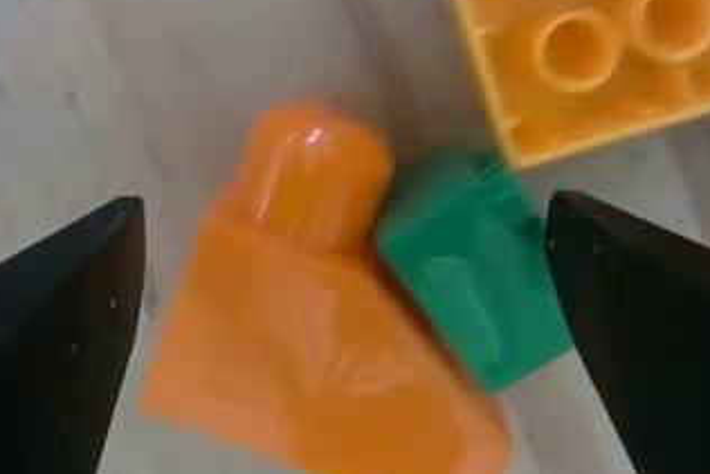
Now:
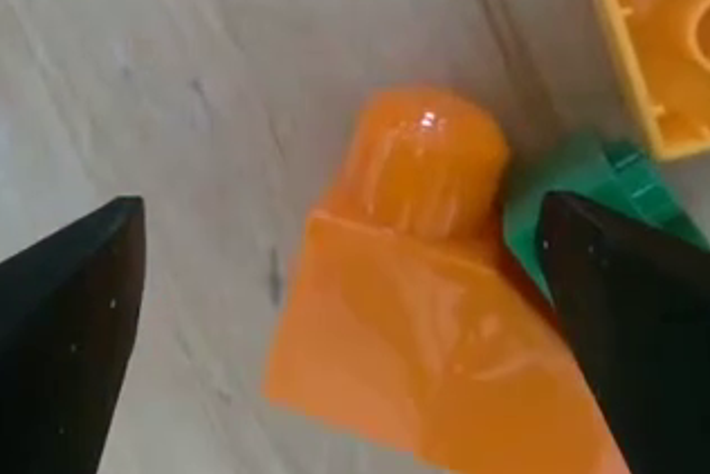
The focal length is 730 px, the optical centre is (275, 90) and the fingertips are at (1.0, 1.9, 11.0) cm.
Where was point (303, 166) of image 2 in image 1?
[181, 182]
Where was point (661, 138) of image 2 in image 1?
[514, 148]
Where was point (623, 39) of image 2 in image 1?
[480, 56]
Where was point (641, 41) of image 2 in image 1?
[496, 59]
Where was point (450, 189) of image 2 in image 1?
[337, 201]
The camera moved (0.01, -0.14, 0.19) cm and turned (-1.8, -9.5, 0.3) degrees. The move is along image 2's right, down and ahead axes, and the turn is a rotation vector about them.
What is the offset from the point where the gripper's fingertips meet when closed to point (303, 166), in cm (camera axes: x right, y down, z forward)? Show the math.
In image 1: (181, 182)
Lens distortion: small
With the camera's turn undone = (181, 182) rotated by (1.8, 9.5, -0.3) degrees = (303, 158)
Parallax in y = 158 - 166 = -8 px, too small to triangulate
Estimated depth: about 14.0 cm
Right of the camera = (x - centre x) * depth / focal length = (303 - 275) * 14.0 / 730 = 0.5 cm
Down from the camera = (y - centre y) * depth / focal length = (166 - 90) * 14.0 / 730 = 1.5 cm
Offset = (right, down, depth) - fingertips = (0.5, 1.5, 14.0) - (1.0, 1.9, 11.0) = (-0.5, -0.4, 3.0) cm
Between the fingers? no
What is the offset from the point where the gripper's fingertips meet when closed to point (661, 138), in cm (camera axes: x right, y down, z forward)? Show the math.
In image 1: (514, 148)
Lens distortion: small
With the camera's turn undone = (514, 148) rotated by (1.8, 9.5, -0.3) degrees = (657, 127)
Parallax in y = 127 - 138 = -11 px
Pixels from centre = 127 - 90 = 37 px
Depth = (focal length * move down - pixels from centre * move ahead) / parallax = (730 * (-0.14) - 37 * 0.19) / (-11) = (-102.2 - 7.03) / (-11) = -109.23 / (-11) = 9.9 cm
Right of the camera = (x - centre x) * depth / focal length = (661 - 275) * 9.9 / 730 = 5.2 cm
Down from the camera = (y - centre y) * depth / focal length = (138 - 90) * 9.9 / 730 = 0.7 cm
Offset = (right, down, depth) - fingertips = (5.2, 0.7, 9.9) - (1.0, 1.9, 11.0) = (4.2, -1.2, -1.1) cm
Between the fingers? maybe
